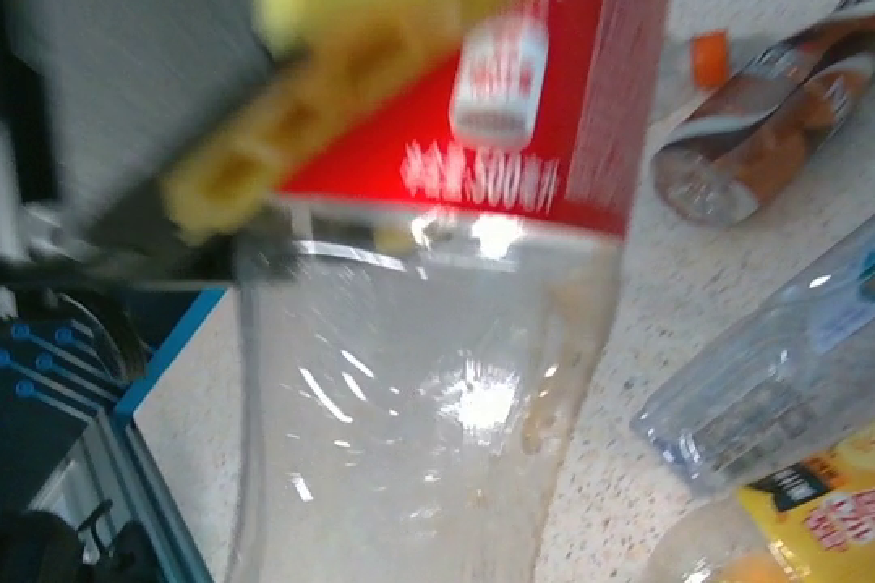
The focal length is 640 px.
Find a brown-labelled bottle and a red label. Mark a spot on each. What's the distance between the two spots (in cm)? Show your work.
Brown-labelled bottle: pixel (725, 164), depth ≈ 30.1 cm
Red label: pixel (527, 125), depth ≈ 7.7 cm
Offset across the image ≈ 16.9 cm
Depth offset = 30.1 − 7.7 = 22.4 cm
Straight-line distance = √(offset across the image² + depth offset²) = √(16.9² + 22.4²) = 28.1 cm
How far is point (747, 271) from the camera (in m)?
0.33
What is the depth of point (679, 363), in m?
0.33
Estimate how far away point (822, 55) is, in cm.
30.4
